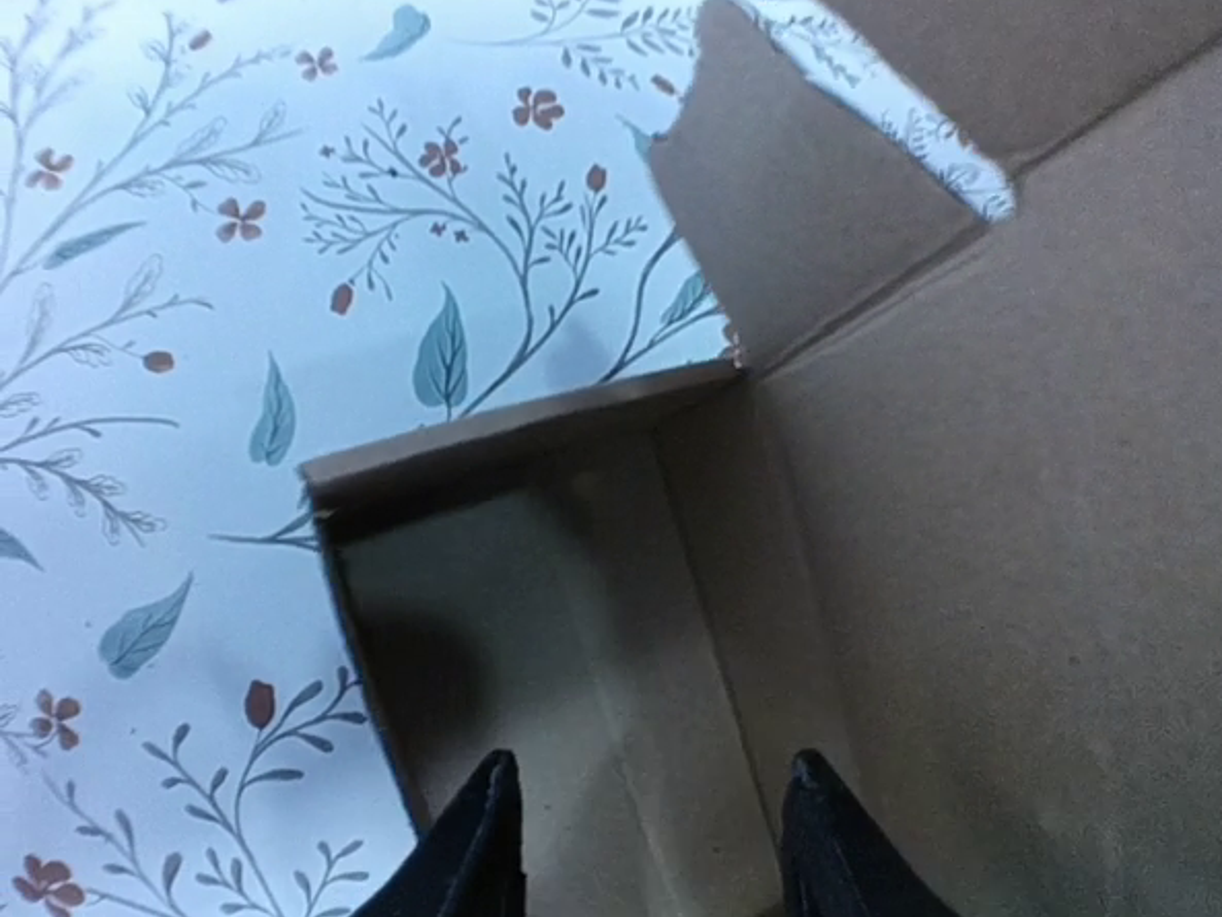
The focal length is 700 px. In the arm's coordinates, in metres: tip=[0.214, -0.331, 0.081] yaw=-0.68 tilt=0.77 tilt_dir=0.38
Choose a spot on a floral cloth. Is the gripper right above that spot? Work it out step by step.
Floral cloth: pixel (326, 198)
Going straight down, the gripper lands at: (516, 701)
Offset right in the picture: about -0.059 m
Offset up in the picture: about 0.126 m
Picture right, in the arm's axes = (cos(yaw), sin(yaw)) = (cos(-0.68), sin(-0.68)) = (0.778, -0.629)
Picture up, in the arm's axes = (-sin(yaw), cos(yaw)) = (0.629, 0.778)
Move = offset right * picture right + offset up * picture up = -0.059 * (0.778, -0.629) + 0.126 * (0.629, 0.778) = (0.033, 0.135) m
New position = tip + move = (0.214, -0.331) + (0.033, 0.135) = (0.247, -0.196) m
Length of the move = sqrt(0.033^2 + 0.135^2) = 0.139 m
Lined up (within 0.02 m)? 0.139 >= 0.02, so no
